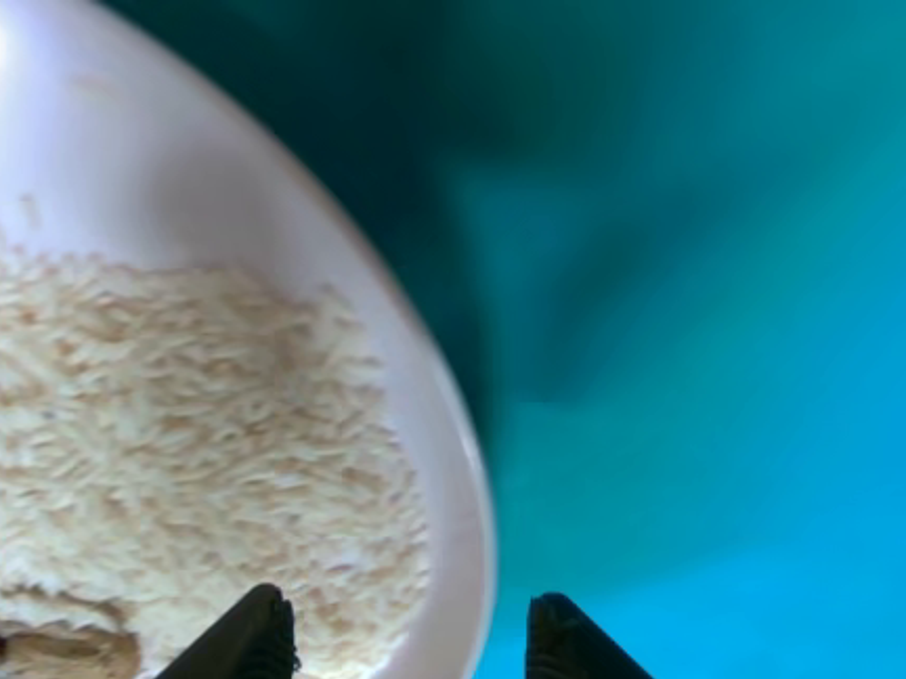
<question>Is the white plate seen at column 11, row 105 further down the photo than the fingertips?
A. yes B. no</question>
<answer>B. no</answer>
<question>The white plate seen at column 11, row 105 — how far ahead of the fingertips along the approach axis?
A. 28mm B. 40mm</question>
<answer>A. 28mm</answer>
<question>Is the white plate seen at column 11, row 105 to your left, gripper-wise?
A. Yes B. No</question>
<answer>A. Yes</answer>
